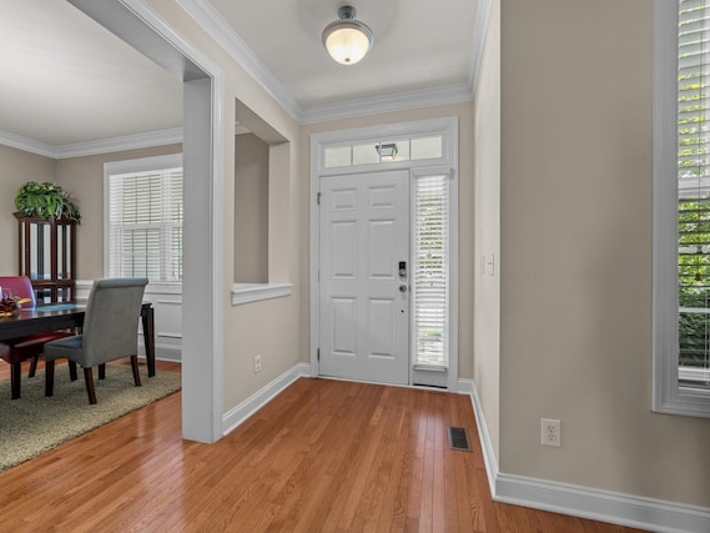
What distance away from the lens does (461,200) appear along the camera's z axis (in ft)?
9.69

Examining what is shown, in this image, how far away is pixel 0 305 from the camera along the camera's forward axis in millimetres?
2493

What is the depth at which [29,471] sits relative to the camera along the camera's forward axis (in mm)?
1806

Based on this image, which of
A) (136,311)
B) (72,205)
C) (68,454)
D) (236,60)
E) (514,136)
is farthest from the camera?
(72,205)

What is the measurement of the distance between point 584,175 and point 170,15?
226cm

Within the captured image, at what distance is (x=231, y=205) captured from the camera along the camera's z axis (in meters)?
2.32

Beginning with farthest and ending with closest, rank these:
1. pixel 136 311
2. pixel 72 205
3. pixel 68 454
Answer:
pixel 72 205 > pixel 136 311 > pixel 68 454

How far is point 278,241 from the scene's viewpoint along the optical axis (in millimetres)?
3262

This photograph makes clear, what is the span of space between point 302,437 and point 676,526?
185 centimetres

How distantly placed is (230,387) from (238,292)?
65 cm

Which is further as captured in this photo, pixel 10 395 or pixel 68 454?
pixel 10 395

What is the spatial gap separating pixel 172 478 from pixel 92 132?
4087 millimetres

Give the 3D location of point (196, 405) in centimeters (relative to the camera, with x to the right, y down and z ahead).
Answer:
(-100, 88, 213)

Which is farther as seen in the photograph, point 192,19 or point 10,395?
point 10,395

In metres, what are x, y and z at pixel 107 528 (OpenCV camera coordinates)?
(-1.04, 1.10, 1.41)

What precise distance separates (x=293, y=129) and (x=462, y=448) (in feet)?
9.88

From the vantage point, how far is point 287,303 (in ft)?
10.3

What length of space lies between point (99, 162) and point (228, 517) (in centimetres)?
461

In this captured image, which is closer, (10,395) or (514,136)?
(514,136)

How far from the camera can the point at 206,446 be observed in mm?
2077

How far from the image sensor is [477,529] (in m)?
1.43

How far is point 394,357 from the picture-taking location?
3125mm

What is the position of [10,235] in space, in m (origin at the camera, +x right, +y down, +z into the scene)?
(-4.16, -0.38, 4.05)
